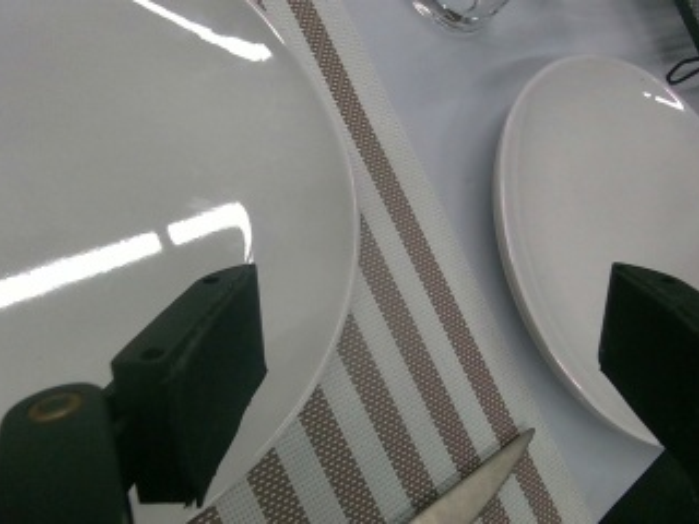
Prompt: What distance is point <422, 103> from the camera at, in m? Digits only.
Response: 0.22

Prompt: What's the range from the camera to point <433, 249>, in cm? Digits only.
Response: 20

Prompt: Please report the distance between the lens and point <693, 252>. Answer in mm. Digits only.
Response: 264

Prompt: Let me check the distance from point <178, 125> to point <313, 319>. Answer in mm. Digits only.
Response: 82

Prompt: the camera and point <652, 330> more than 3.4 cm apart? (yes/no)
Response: yes

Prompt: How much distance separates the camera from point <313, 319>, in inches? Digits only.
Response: 6

